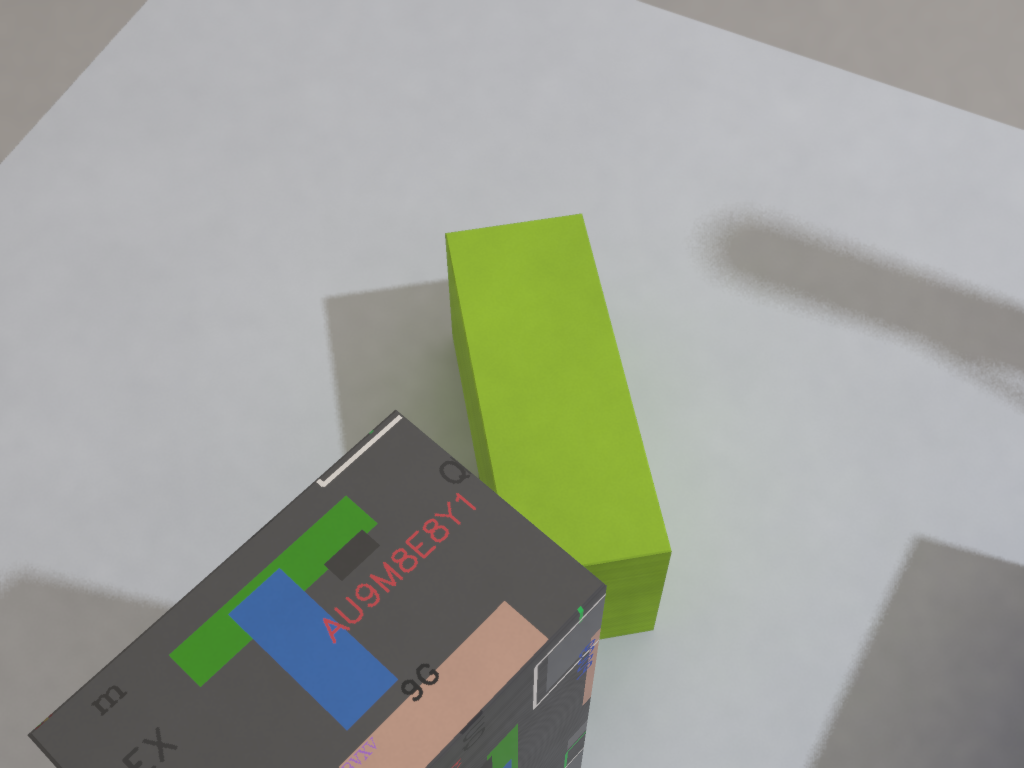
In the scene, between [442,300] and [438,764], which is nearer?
[438,764]

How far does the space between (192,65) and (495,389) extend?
24.8cm

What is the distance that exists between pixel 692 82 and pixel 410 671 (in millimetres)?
369

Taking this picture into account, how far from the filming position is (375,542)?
0.919ft

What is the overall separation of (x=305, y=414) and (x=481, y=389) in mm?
94

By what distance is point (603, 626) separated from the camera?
1.415ft

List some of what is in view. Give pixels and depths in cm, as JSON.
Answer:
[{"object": "block", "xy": [557, 405], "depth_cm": 41.5}]

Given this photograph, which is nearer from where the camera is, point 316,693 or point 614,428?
point 316,693

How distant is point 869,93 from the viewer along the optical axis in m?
0.57

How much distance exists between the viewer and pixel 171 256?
1.718 ft

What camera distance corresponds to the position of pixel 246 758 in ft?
0.84

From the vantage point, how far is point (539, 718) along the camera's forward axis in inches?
11.95

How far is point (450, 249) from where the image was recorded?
0.45 metres

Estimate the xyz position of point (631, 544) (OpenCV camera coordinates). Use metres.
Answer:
(0.035, 0.046, 0.391)

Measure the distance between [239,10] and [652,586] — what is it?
0.33 metres

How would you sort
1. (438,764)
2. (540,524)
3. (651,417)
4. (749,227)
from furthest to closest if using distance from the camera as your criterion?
(749,227)
(651,417)
(540,524)
(438,764)

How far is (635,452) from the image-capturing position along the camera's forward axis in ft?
1.33

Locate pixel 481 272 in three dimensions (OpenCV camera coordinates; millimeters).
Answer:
(-10, -36, 442)
